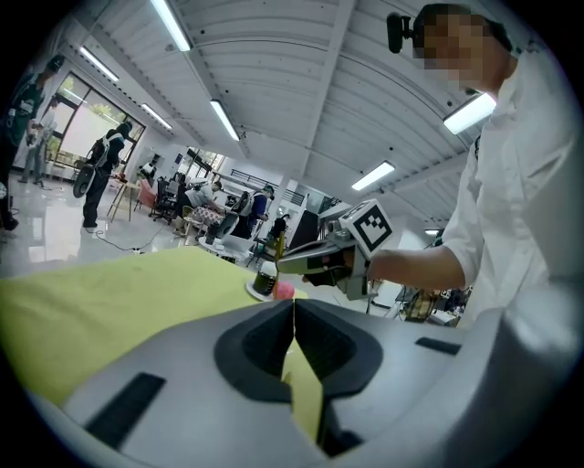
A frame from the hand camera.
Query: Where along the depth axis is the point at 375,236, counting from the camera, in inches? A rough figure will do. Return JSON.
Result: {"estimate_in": 7}
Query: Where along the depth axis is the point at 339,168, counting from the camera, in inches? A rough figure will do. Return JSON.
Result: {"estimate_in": 105}
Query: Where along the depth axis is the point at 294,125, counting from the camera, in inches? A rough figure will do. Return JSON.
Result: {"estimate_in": 76}
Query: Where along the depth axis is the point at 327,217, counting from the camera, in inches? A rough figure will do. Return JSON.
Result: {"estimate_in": 160}
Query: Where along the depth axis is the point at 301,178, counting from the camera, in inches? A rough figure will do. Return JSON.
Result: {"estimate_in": 142}
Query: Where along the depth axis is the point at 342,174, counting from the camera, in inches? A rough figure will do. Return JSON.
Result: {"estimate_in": 110}
